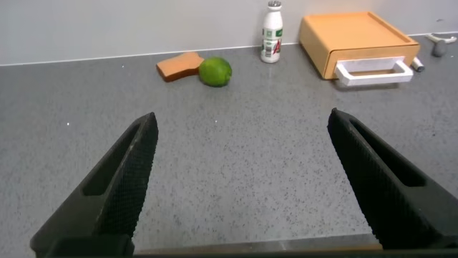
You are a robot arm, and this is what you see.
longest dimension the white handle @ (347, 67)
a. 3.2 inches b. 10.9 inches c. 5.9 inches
c.
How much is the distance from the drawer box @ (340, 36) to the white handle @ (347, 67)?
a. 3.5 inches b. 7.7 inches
a.
